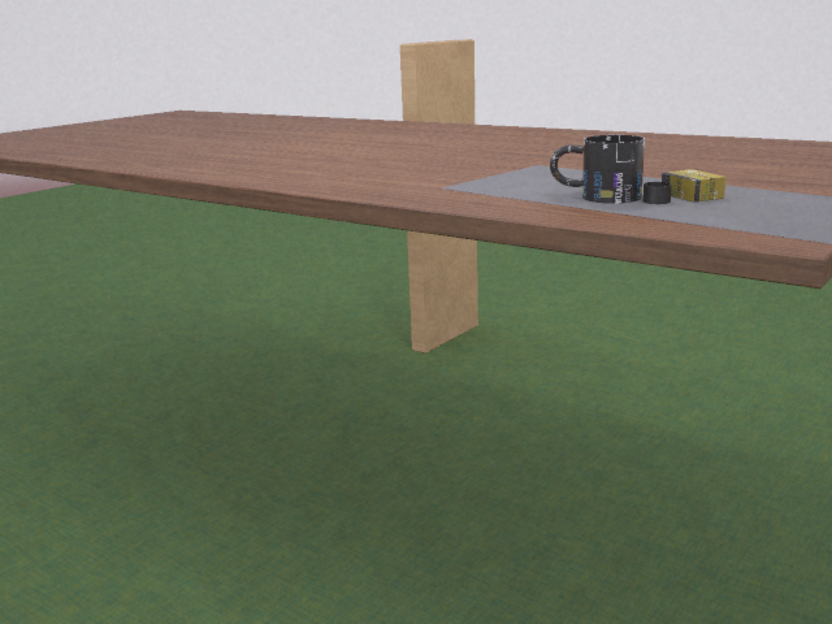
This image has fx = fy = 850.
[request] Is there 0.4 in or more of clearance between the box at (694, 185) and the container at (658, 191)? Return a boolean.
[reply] true
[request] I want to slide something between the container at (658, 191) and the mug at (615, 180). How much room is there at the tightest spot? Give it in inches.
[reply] 0.2
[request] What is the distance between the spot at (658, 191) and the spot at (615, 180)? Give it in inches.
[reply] 2.0
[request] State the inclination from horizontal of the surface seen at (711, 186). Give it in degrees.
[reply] 89
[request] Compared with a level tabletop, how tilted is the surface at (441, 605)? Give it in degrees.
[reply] 0
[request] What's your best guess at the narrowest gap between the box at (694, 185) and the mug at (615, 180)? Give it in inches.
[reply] 1.1
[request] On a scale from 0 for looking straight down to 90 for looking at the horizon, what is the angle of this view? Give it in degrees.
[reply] 71
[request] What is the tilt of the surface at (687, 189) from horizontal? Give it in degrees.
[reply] 90
